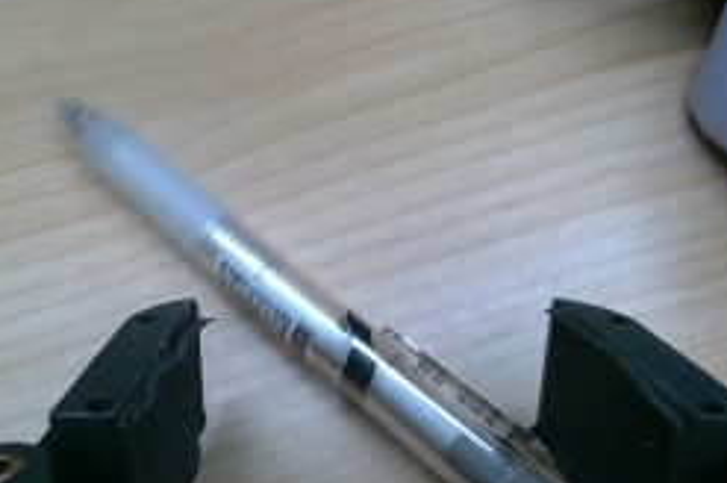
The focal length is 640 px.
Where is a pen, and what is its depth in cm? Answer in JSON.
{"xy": [484, 452], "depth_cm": 9.5}
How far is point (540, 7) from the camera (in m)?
0.163
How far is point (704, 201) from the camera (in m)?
0.133
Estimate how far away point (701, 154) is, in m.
0.139
